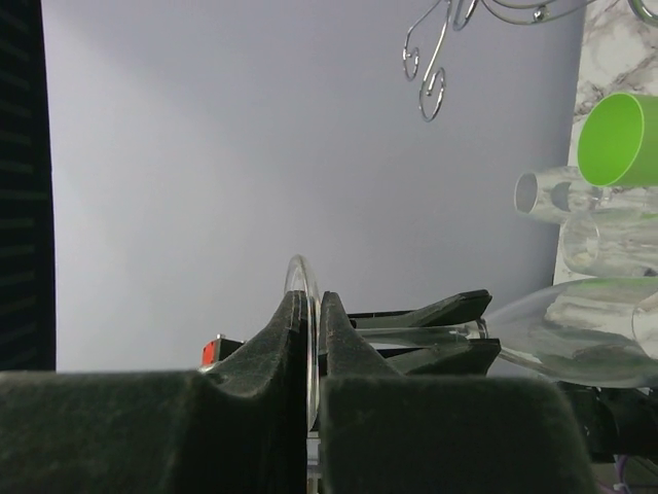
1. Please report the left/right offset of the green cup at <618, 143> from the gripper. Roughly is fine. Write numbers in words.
Right by twenty-eight centimetres
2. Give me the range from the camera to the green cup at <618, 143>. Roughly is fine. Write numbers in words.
Thirty-eight centimetres
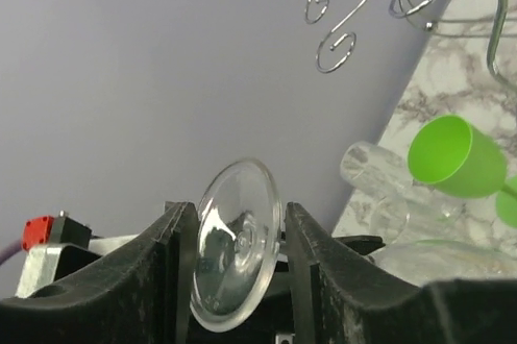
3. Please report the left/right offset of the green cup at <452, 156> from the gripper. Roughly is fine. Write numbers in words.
Right by twenty-four centimetres
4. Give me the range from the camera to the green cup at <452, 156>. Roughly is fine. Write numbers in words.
Forty-seven centimetres
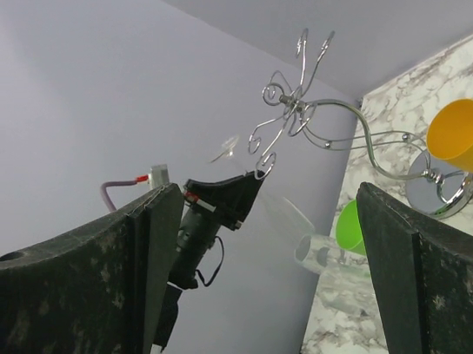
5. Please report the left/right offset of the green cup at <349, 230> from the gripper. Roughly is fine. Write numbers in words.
Right by twelve centimetres
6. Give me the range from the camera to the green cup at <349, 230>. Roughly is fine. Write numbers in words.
Fifty-five centimetres
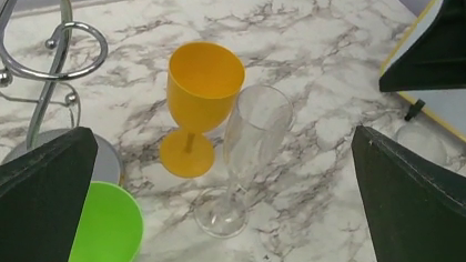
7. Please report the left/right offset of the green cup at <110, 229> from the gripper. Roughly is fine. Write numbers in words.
Left by eleven centimetres
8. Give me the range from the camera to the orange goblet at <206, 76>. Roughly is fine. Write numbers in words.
Fifty-one centimetres
